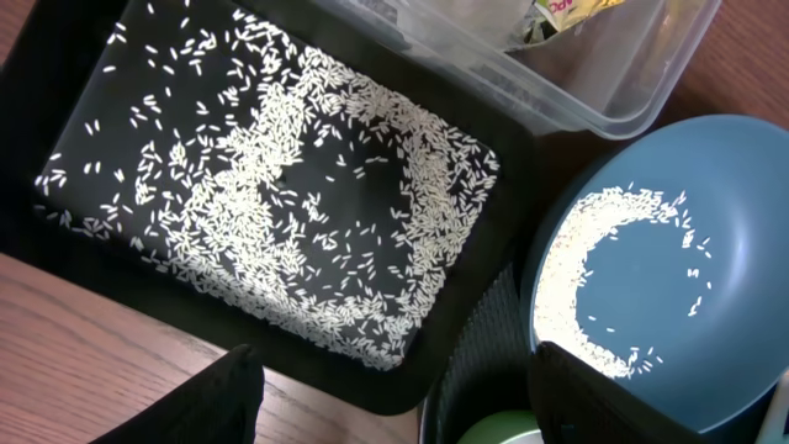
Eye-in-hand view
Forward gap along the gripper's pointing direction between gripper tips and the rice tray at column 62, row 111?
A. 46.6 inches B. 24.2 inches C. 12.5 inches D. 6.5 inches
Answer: D.
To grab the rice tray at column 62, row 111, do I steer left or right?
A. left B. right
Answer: A.
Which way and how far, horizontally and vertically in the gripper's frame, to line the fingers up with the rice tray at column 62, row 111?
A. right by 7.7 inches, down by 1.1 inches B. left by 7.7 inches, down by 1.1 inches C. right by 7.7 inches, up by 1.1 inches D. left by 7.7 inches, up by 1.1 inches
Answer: D.
